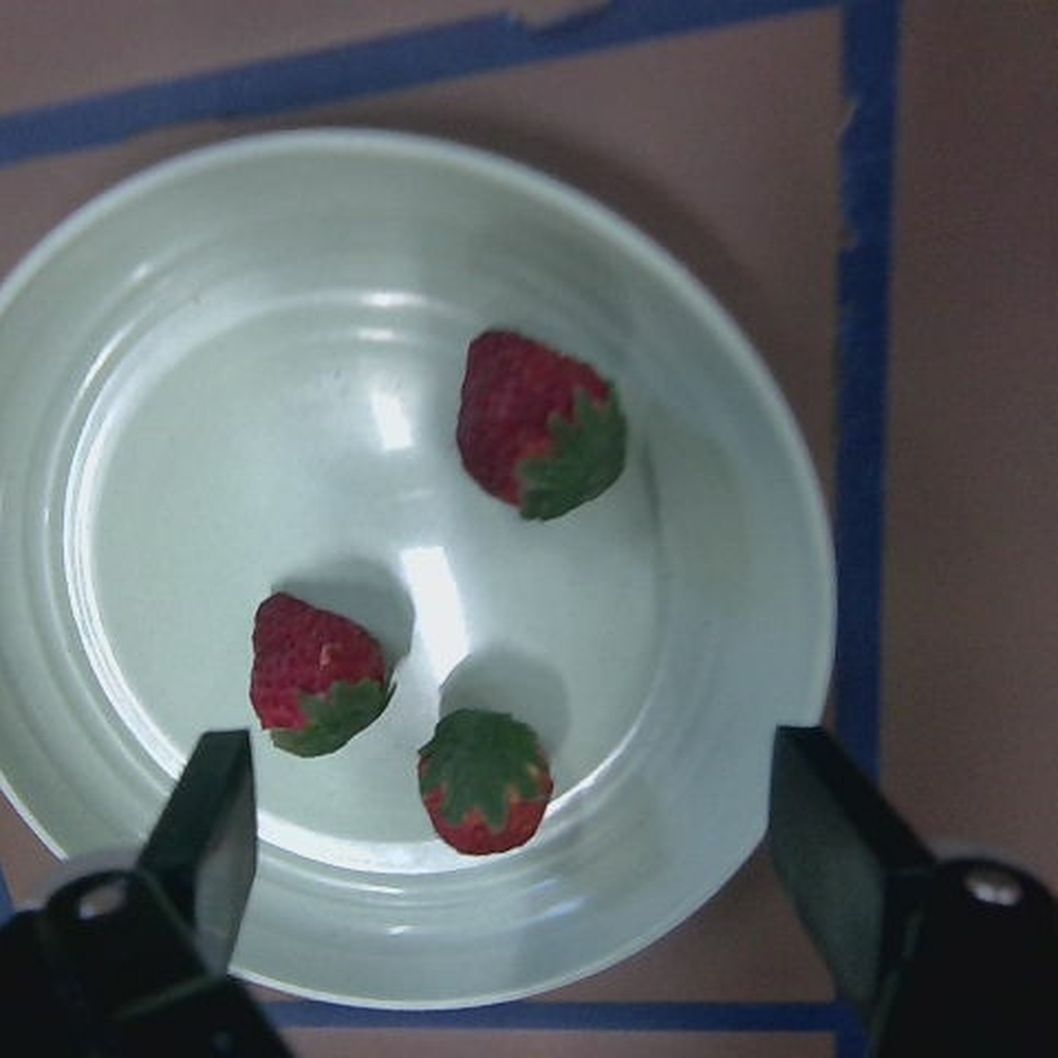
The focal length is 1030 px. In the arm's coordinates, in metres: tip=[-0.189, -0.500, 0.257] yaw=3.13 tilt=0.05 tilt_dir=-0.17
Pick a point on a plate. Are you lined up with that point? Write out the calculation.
Plate: pixel (197, 406)
Where the gripper would land: (514, 610)
Offset right in the picture: about -0.076 m
Offset up in the picture: about 0.050 m
Picture right, in the arm's axes = (cos(yaw), sin(yaw)) = (cos(3.13), sin(3.13)) = (-1.000, 0.012)
Picture up, in the arm's axes = (-sin(yaw), cos(yaw)) = (-0.012, -1.000)
Move = offset right * picture right + offset up * picture up = -0.076 * (-1.000, 0.012) + 0.050 * (-0.012, -1.000) = (0.075, -0.051) m
Goal = tip + move = (-0.189, -0.500) + (0.075, -0.051) = (-0.114, -0.551) m
Length of the move = sqrt(0.075^2 + (-0.051)^2) = 0.091 m
Lined up (within 0.02 m)? 0.091 >= 0.02, so no
